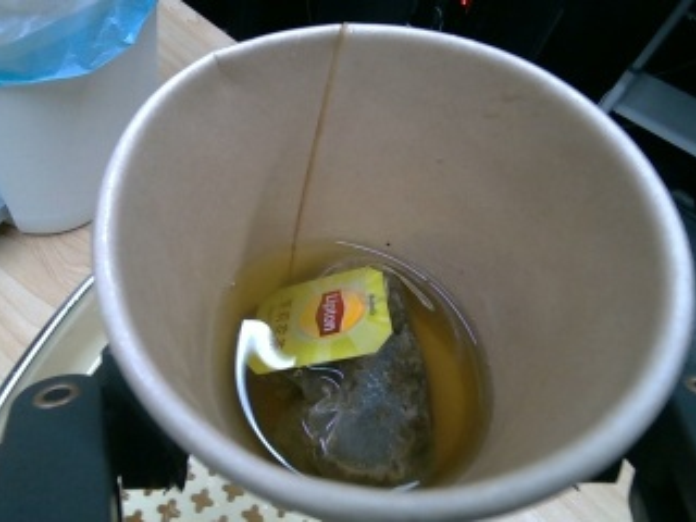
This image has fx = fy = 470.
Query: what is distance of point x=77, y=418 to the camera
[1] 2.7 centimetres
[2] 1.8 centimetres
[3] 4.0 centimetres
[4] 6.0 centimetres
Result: [4] 6.0 centimetres
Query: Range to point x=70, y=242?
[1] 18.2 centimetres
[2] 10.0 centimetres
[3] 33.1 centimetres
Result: [3] 33.1 centimetres
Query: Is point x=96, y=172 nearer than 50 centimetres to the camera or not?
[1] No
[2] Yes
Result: [2] Yes
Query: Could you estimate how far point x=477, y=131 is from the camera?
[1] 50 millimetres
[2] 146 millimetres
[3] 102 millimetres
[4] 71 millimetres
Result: [3] 102 millimetres
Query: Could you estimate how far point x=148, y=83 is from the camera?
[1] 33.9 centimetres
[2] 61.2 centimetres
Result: [1] 33.9 centimetres
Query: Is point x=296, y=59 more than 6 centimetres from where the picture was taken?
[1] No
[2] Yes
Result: [2] Yes
